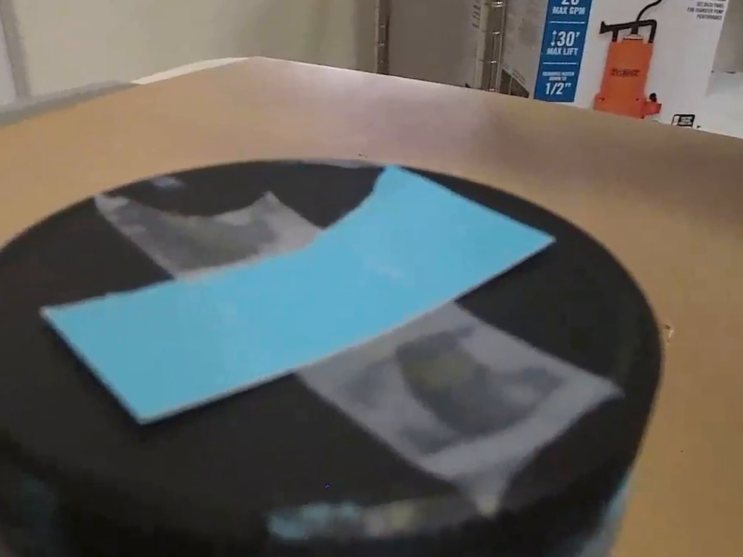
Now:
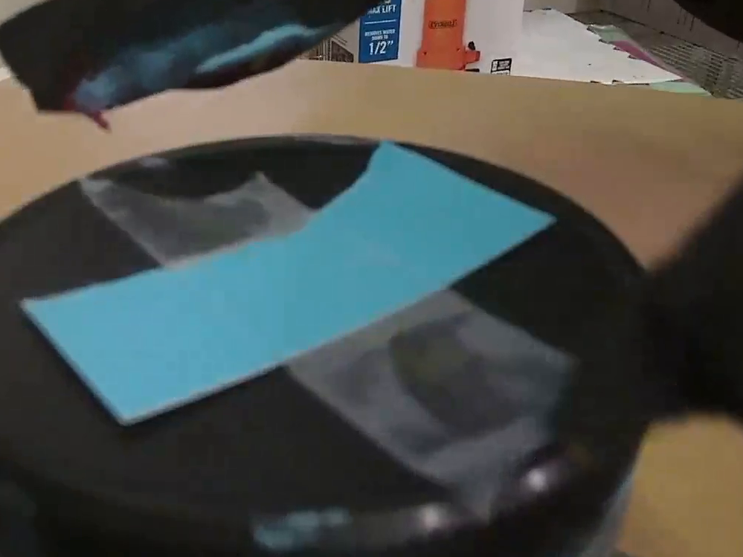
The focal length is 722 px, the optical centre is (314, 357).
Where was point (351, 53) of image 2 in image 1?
[526, 90]
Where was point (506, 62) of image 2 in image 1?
[688, 118]
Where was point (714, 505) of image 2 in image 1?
[652, 523]
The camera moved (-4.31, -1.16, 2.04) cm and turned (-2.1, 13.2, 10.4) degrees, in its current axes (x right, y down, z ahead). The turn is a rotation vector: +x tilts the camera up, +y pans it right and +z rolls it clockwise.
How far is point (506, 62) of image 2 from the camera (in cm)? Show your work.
In image 1: (688, 118)
Lens distortion: too large to triangulate
Estimated depth ~ 78.0 cm
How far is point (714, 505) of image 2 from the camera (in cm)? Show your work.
In image 1: (652, 523)
Lens distortion: too large to triangulate
Estimated depth ~ 14.8 cm
